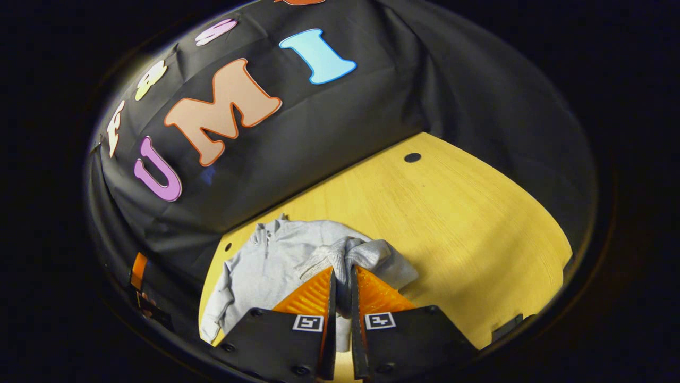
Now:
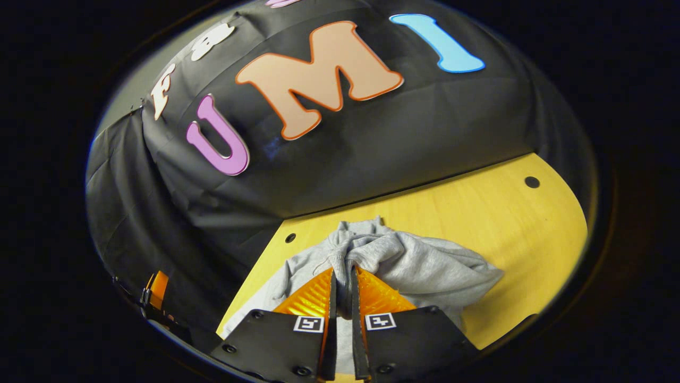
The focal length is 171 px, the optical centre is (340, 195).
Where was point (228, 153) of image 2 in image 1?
[166, 183]
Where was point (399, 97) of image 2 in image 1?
[282, 115]
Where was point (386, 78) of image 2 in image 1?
[268, 104]
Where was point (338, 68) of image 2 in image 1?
[232, 104]
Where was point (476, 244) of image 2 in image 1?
[354, 220]
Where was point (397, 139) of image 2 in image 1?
[282, 151]
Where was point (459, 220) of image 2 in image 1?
[341, 204]
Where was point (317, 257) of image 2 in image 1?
[244, 254]
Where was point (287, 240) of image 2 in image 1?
[226, 249]
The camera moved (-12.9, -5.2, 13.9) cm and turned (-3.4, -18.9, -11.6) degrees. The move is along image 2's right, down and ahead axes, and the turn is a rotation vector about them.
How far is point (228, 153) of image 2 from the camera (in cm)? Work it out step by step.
Match in image 1: (166, 183)
Lens distortion: too large to triangulate
Estimated depth ≈ 48.4 cm
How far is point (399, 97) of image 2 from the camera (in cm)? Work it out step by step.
Match in image 1: (282, 115)
Lens distortion: too large to triangulate
Estimated depth ≈ 35.1 cm
